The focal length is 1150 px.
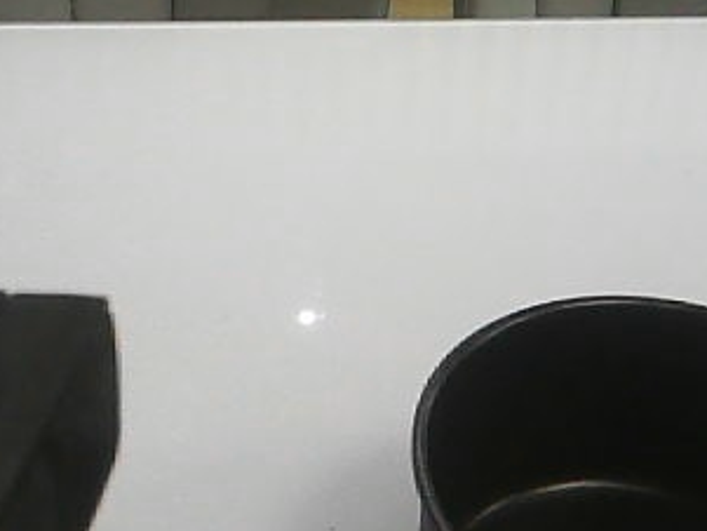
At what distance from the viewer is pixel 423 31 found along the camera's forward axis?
874 mm

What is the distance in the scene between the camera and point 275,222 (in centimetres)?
63.2

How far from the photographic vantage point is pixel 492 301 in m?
0.577

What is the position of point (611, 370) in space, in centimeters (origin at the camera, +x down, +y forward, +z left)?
(3.9, 43.7, -9.7)

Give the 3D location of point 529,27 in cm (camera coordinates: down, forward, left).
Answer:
(-18.9, 89.7, -14.0)

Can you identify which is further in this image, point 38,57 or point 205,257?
point 38,57

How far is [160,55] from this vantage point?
2.660 feet

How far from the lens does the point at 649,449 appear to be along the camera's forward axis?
455mm

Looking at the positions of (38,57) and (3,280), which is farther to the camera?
(38,57)

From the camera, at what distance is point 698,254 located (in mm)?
624

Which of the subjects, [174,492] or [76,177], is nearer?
[174,492]

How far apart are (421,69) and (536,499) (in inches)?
16.71

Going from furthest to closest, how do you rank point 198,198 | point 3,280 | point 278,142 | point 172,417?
point 278,142 > point 198,198 > point 3,280 > point 172,417

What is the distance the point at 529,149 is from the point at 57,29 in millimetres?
359

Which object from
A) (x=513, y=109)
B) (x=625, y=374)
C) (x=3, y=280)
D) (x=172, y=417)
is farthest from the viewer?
(x=513, y=109)

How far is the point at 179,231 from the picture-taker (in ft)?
2.038

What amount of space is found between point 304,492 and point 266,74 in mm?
398

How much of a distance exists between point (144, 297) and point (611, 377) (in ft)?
0.782

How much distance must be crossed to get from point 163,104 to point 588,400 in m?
0.398

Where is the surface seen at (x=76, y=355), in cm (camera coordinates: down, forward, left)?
(0.7, 9.6, 2.2)

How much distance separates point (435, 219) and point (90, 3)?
2.495 ft

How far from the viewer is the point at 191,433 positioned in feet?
1.607

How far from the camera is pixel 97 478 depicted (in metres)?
0.103
